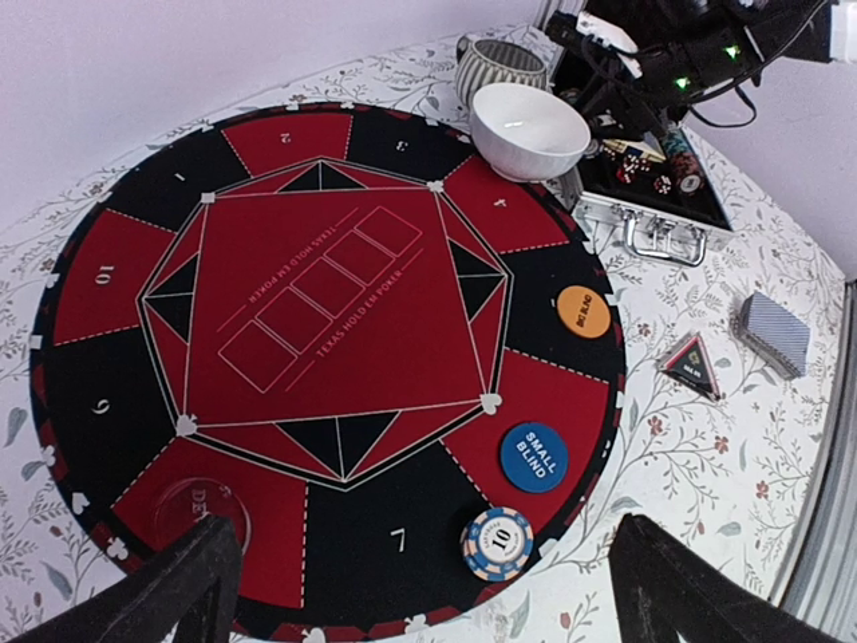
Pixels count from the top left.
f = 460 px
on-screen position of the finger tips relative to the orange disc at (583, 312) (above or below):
below
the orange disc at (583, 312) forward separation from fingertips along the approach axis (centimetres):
26.4
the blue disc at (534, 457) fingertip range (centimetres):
21.3
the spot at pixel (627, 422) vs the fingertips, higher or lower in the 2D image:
higher
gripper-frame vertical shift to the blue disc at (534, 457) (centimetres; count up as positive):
-12.2
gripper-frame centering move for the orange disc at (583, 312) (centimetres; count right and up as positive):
12.9, -6.6
